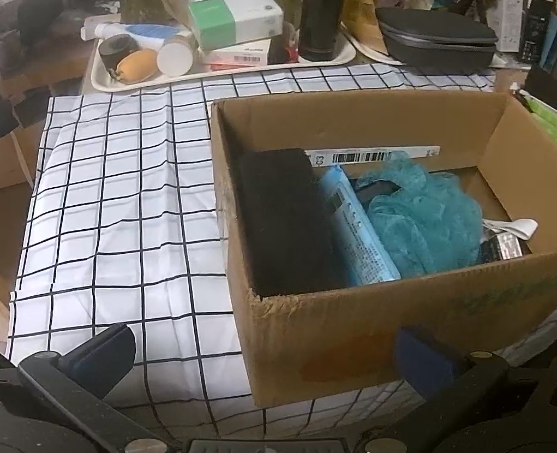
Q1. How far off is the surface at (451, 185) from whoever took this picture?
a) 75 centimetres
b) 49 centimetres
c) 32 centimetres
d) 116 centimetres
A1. c

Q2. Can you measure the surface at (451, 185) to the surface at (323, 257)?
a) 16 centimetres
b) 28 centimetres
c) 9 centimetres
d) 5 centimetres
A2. a

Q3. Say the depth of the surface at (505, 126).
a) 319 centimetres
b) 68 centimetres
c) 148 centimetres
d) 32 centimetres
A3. d

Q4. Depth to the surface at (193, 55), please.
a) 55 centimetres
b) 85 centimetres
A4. a

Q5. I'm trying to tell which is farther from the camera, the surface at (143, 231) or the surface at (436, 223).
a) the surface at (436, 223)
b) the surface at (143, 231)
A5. b

